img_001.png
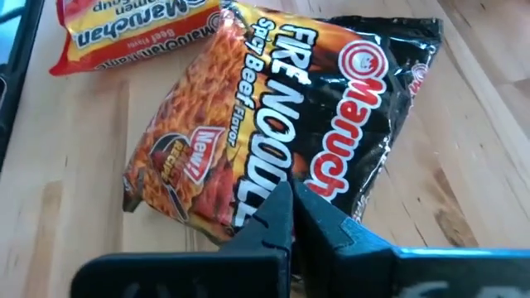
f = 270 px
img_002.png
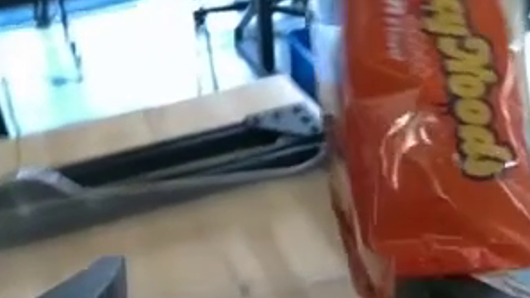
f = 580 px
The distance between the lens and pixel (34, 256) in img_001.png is 152 millimeters.
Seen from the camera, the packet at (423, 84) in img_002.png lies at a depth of 97 millimeters.
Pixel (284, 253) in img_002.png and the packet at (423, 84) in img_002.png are 341 millimeters apart.
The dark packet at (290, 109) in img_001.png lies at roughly 116 millimeters from the camera.
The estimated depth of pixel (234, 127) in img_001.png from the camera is 118 millimeters.
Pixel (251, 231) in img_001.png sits 67 millimeters from the camera.
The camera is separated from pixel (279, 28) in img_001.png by 131 millimeters.
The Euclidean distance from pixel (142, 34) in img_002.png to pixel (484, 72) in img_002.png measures 3289 millimeters.
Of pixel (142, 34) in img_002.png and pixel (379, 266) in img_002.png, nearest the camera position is pixel (379, 266) in img_002.png.
